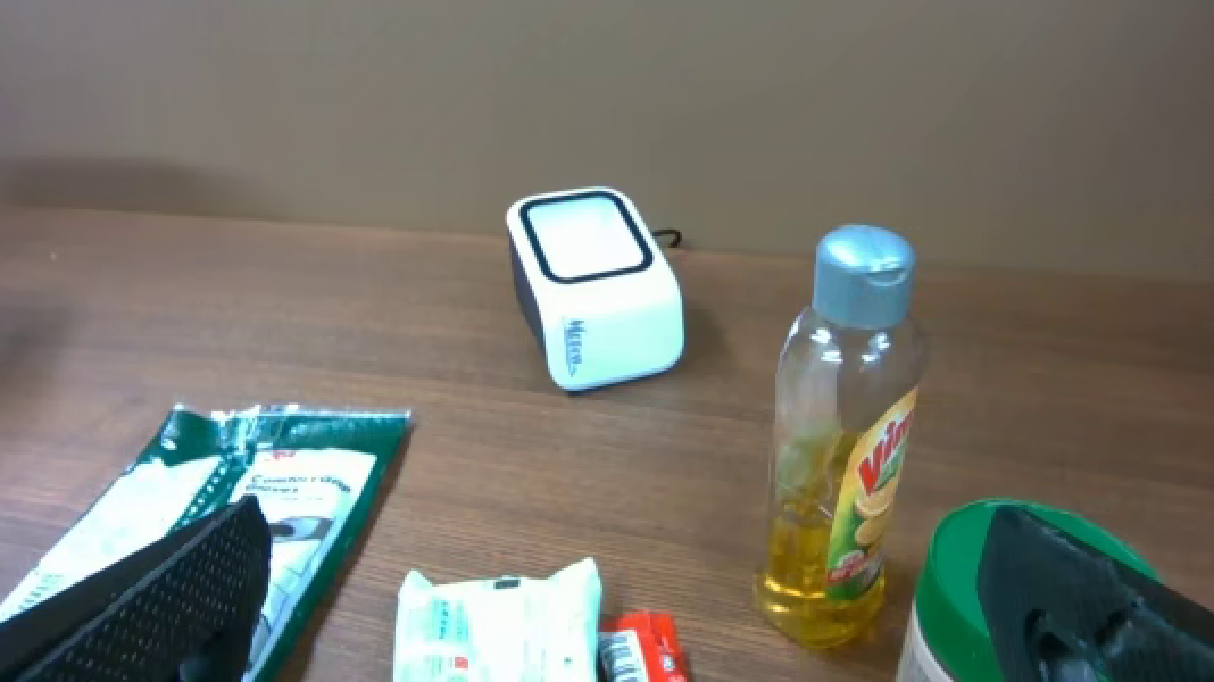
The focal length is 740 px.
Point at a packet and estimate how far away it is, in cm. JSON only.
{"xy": [503, 628], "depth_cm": 27.0}
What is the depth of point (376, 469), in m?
0.379
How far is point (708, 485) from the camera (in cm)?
37.2
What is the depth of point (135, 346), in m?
0.504
